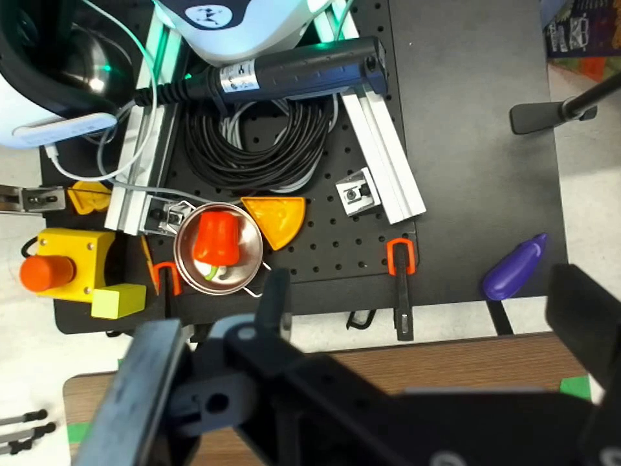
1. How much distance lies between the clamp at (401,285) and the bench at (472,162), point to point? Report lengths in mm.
153
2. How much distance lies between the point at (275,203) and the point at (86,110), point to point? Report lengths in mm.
197
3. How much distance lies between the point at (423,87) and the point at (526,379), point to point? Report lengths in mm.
345
